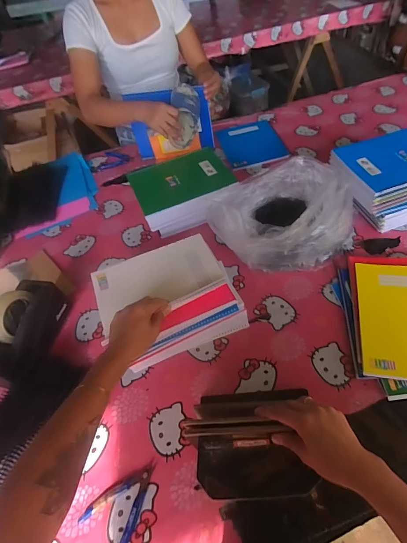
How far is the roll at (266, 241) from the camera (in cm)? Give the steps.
Edges: (207, 216), (353, 215)
Real size ≈ 34.6 cm
Apparent size = sqrt((353 - 207)^2 + (216 - 215)^2) = 146 px
Focal length ≈ 310 px
Distance from the camera = focal length * real size / apparent size = 310 * 34.6 / 146 = 73.5 cm
